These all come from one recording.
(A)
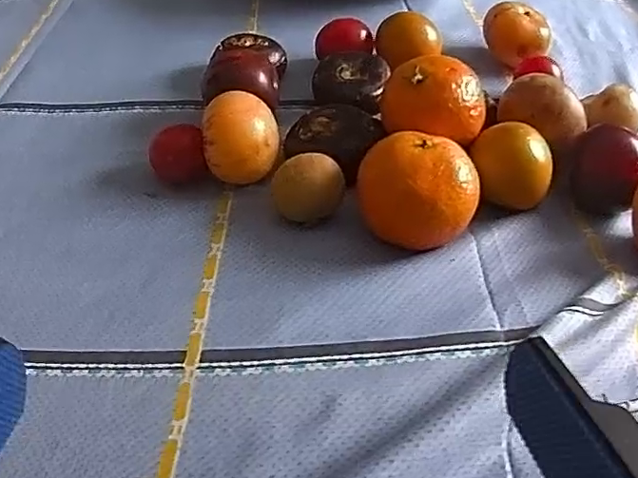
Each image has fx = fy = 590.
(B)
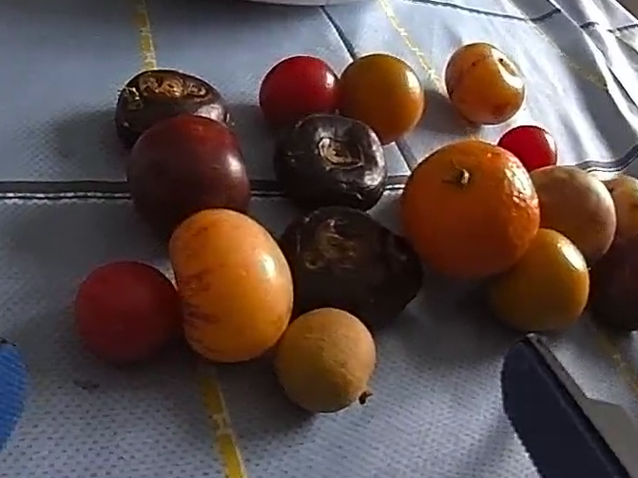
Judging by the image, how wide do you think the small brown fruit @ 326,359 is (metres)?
Around 0.027 m, I'd say.

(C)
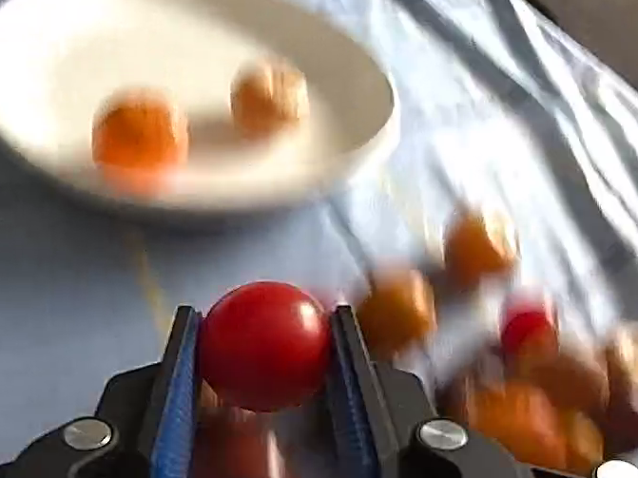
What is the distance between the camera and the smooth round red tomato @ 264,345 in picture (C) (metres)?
0.105 m or so.

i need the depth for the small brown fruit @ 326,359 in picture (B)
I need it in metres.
The camera is 0.144 m from the small brown fruit @ 326,359 in picture (B).

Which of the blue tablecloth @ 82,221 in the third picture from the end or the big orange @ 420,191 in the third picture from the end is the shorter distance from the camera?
Should be the big orange.

